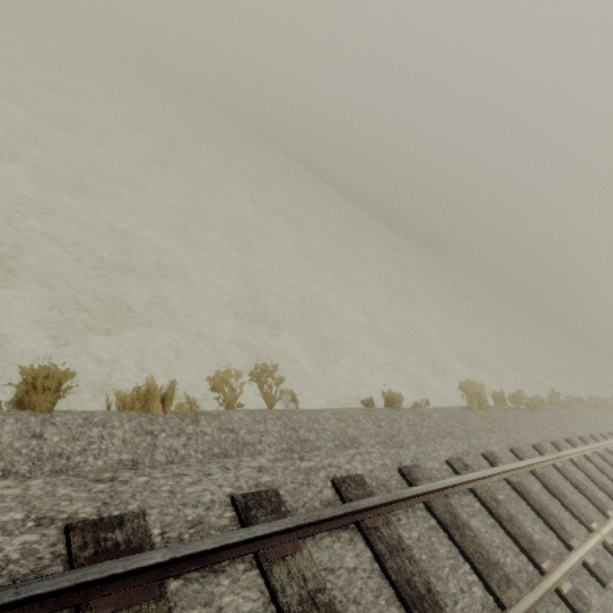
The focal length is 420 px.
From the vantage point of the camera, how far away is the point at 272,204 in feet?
78.0

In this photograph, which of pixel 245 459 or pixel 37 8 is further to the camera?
pixel 37 8

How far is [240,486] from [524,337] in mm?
33268

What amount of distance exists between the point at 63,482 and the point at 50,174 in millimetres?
10644

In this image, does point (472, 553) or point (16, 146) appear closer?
point (472, 553)

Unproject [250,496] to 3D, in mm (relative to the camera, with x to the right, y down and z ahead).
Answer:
(-530, 1850, 4345)

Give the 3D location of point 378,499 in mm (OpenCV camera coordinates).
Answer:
(853, 2218, 5023)

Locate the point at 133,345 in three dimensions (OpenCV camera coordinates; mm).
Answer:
(-2948, 634, 7553)

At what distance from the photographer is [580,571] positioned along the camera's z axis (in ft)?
21.3

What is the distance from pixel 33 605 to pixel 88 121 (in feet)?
63.6

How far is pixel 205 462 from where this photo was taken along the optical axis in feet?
15.4

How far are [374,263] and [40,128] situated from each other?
16903 millimetres

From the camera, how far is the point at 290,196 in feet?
96.5

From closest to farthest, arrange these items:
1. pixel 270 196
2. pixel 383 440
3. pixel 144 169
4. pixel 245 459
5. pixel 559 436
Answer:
pixel 245 459 → pixel 383 440 → pixel 559 436 → pixel 144 169 → pixel 270 196

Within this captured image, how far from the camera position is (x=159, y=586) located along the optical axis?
3264 millimetres

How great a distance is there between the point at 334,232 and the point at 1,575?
24962 millimetres

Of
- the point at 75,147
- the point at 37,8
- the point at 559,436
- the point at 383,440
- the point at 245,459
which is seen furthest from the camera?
the point at 37,8

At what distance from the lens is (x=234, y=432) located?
530 cm

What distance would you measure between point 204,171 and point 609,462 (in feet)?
67.7

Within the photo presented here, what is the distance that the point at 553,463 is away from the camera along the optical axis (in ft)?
31.4

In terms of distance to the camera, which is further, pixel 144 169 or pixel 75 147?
pixel 144 169

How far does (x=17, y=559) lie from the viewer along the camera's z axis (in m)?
3.02

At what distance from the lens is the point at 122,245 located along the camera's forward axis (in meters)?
10.4
